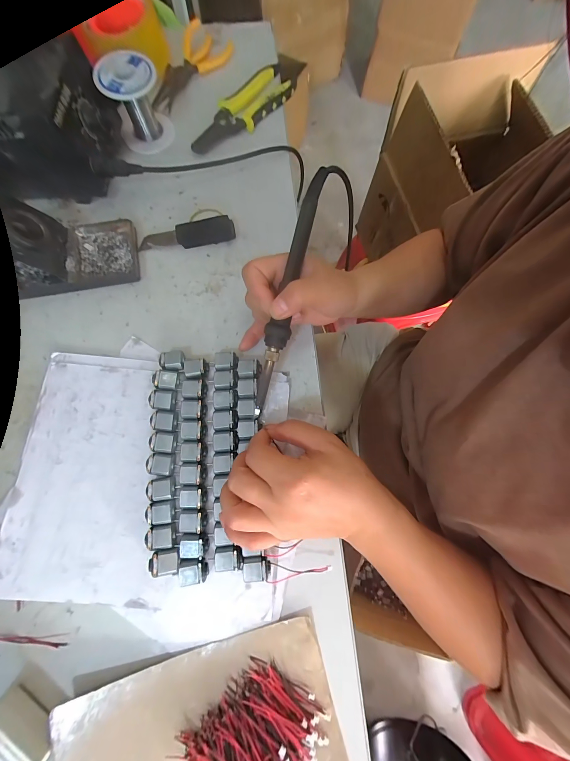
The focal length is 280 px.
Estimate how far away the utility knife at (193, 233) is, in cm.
31.3
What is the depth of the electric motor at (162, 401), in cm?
27.3
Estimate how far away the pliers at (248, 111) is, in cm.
36.1
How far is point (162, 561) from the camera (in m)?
0.231
